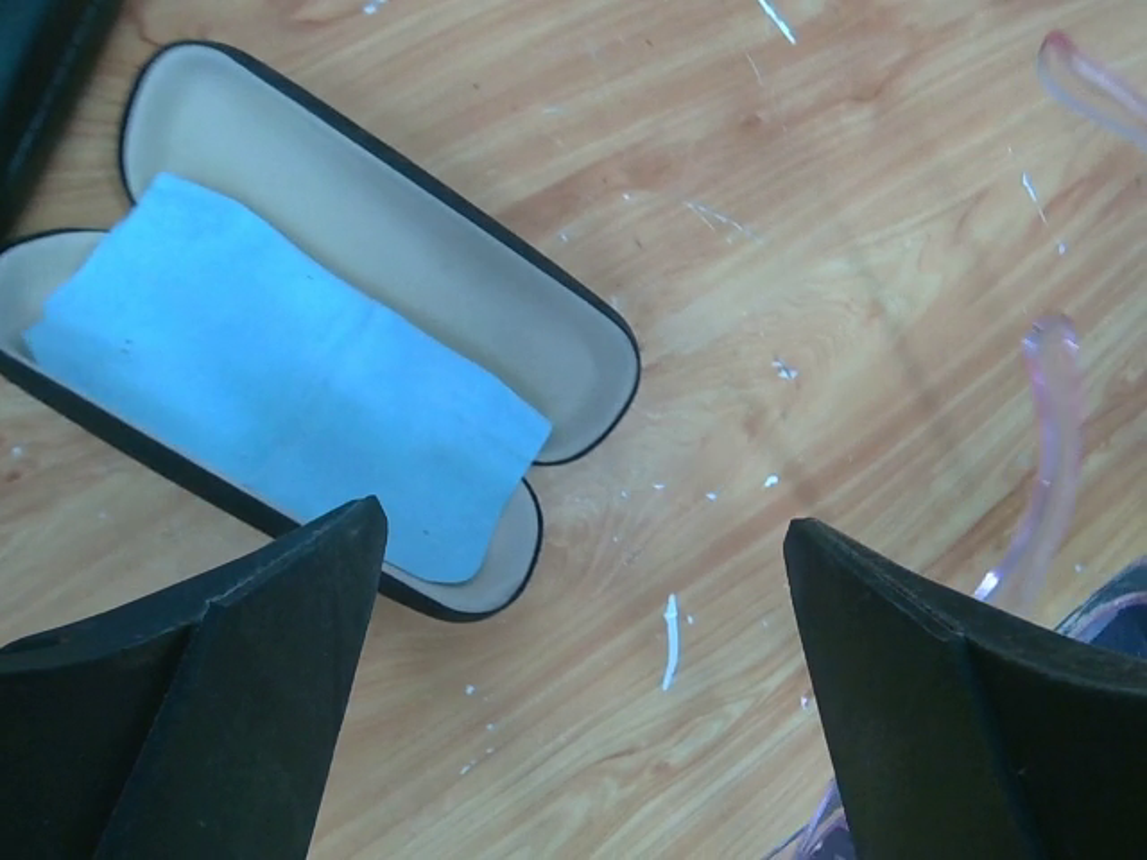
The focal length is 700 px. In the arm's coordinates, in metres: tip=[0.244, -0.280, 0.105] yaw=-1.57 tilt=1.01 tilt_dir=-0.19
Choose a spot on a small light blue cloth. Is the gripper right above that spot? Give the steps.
Small light blue cloth: at (198, 326)
Spot straight below the gripper: (514, 518)
Error right in the image ~ -0.094 m
Error up in the image ~ 0.052 m
Image right, in the arm's axes = (cos(yaw), sin(yaw)) = (cos(-1.57), sin(-1.57)) = (0.001, -1.000)
Image up, in the arm's axes = (-sin(yaw), cos(yaw)) = (1.000, 0.001)
Move = error right * image right + error up * image up = -0.094 * (0.001, -1.000) + 0.052 * (1.000, 0.001) = (0.052, 0.094) m
Goal = tip + move = (0.244, -0.280) + (0.052, 0.094) = (0.296, -0.186) m
Length of the move = sqrt(0.052**2 + 0.094**2) = 0.107 m
Lined up (within 0.02 m)? 0.107 >= 0.02, so no
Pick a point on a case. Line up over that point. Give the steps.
Case: at (212, 117)
Spot straight below the gripper: (514, 518)
Error right in the image ~ -0.092 m
Error up in the image ~ 0.108 m
Image right, in the arm's axes = (cos(yaw), sin(yaw)) = (cos(-1.57), sin(-1.57)) = (0.001, -1.000)
Image up, in the arm's axes = (-sin(yaw), cos(yaw)) = (1.000, 0.001)
Move = error right * image right + error up * image up = -0.092 * (0.001, -1.000) + 0.108 * (1.000, 0.001) = (0.108, 0.092) m
Goal = tip + move = (0.244, -0.280) + (0.108, 0.092) = (0.352, -0.188) m
Length of the move = sqrt(0.108**2 + 0.092**2) = 0.142 m
Lined up before the move (within 0.02 m)? 0.142 >= 0.02, so no
